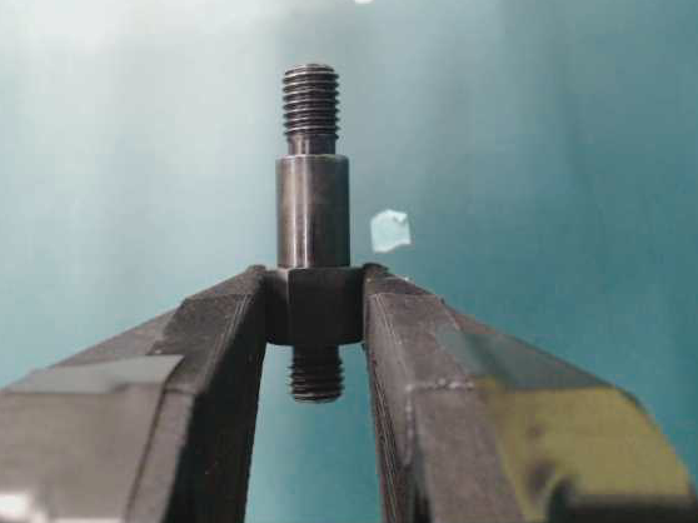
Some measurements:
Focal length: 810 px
Query: Find the shaft and give the pixel. If it isn't there, say can't see it.
Result: (314, 204)
Query: What's the 3D distance the spot at (308, 444) to the spot at (497, 116)?
Result: 119 millimetres.
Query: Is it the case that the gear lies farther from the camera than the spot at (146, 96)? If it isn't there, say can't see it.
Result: can't see it
